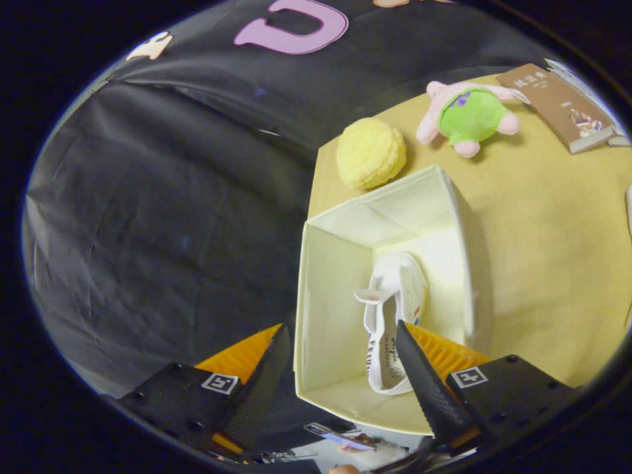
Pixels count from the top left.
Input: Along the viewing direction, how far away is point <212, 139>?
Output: The distance from the camera to point <212, 139> comes out to 67.3 centimetres.
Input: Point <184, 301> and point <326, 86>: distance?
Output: The Euclidean distance from point <184, 301> to point <326, 86> measures 93.5 centimetres.
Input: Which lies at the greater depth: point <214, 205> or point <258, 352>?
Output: Of point <214, 205> and point <258, 352>, the one farther from the camera is point <214, 205>.
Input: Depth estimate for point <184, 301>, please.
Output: The distance between the lens and point <184, 301> is 58.8 centimetres.
